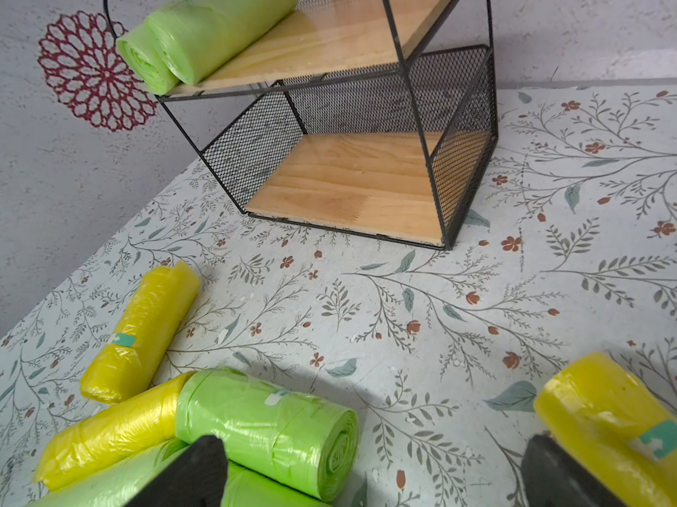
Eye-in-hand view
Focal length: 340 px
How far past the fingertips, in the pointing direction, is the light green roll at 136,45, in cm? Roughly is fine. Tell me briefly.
29 cm or so.
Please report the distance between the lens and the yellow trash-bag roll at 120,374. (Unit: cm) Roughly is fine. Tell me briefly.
Somewhere near 31 cm.
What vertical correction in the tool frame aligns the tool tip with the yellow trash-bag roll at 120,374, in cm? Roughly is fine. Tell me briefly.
You'd move 13 cm down.
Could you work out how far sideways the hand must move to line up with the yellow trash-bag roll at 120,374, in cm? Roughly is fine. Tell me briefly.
Looks like 23 cm left.
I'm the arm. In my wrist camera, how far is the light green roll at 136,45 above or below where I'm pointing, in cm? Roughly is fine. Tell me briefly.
Offset is 12 cm up.
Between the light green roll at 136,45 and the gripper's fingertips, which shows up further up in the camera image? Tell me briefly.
In the camera image, the light green roll at 136,45 appears further up.
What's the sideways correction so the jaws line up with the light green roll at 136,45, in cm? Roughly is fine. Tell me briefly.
Around 21 cm left.
